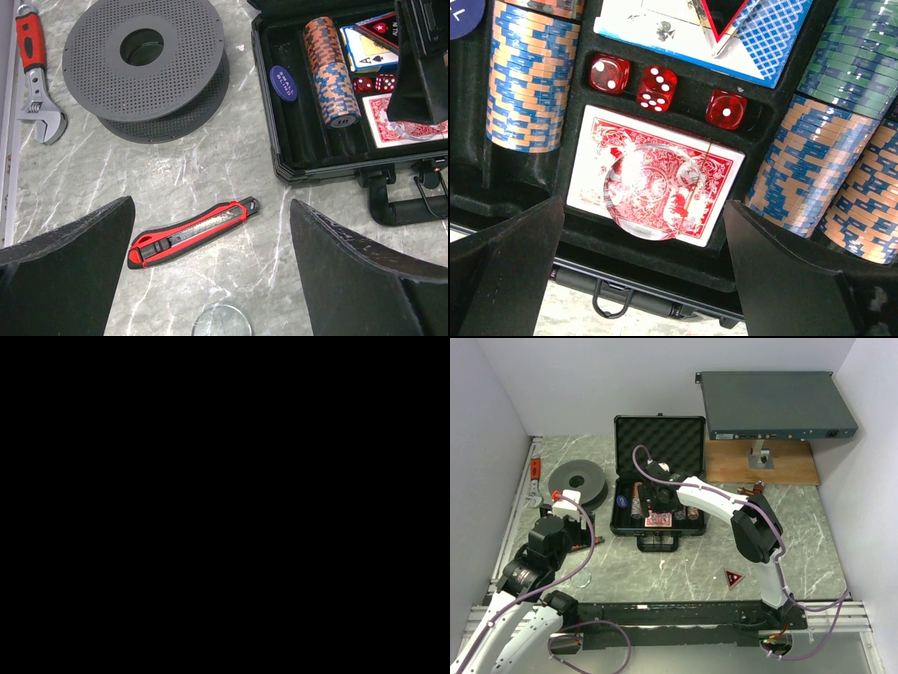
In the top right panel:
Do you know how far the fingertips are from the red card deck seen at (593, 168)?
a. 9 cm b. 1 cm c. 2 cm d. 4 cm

d

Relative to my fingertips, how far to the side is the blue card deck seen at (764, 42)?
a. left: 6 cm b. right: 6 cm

b

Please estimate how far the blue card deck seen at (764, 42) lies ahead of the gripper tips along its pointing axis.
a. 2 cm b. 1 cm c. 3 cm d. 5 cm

d

